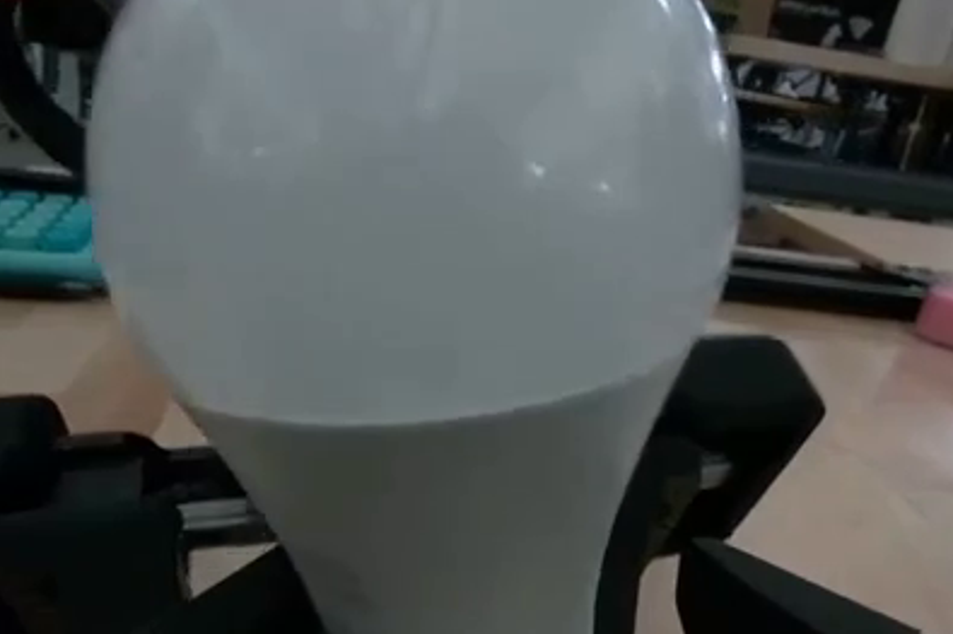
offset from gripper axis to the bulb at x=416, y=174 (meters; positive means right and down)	(-0.011, -0.053)
